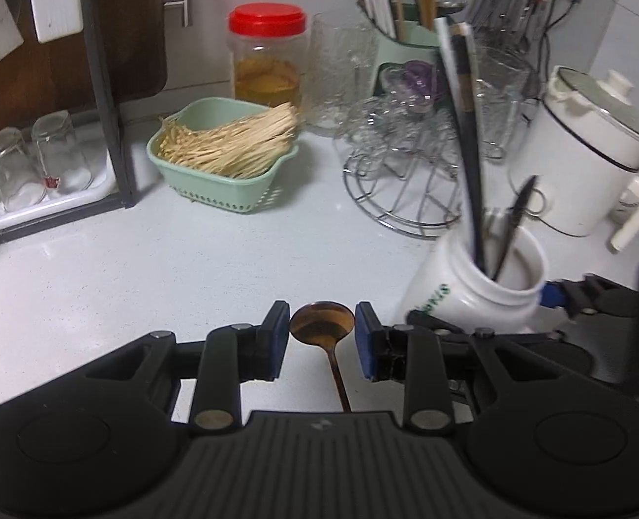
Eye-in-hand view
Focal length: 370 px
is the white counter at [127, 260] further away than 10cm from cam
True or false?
True.
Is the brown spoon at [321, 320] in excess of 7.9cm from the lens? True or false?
True.
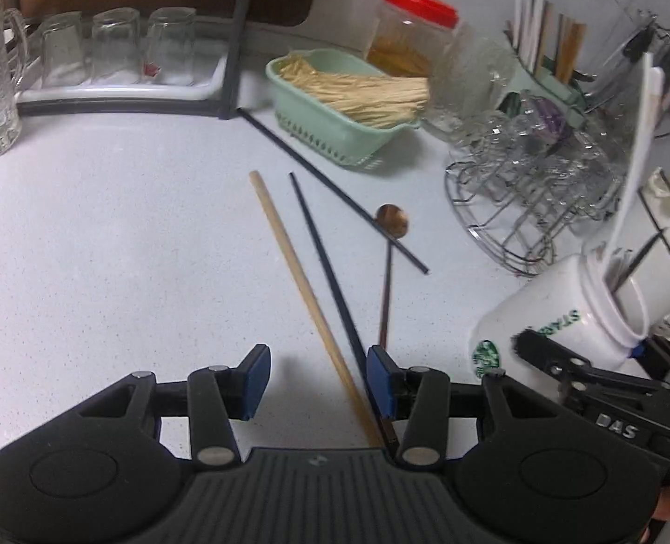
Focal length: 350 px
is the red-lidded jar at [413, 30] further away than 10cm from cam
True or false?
True.
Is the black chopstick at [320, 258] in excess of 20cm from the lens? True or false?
True.
